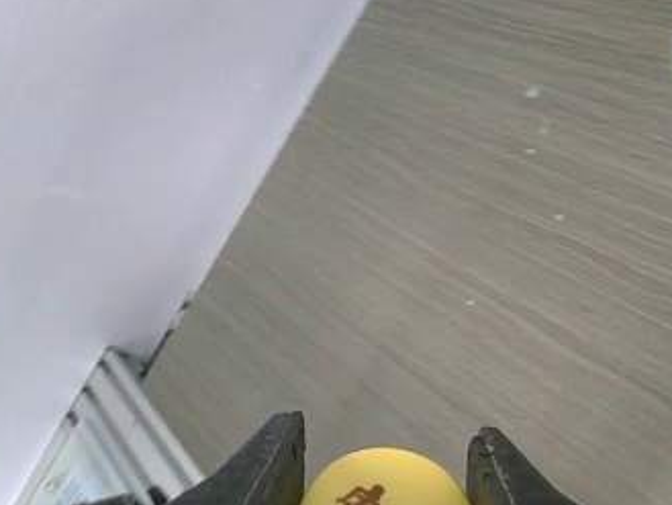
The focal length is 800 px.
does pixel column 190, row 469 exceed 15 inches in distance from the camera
Yes.
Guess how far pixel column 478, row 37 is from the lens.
Roughly 22.5 inches.
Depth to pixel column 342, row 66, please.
Roughly 26.5 inches.
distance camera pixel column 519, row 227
Roughly 18.9 inches.
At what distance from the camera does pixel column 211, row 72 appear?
Roughly 27.8 inches.
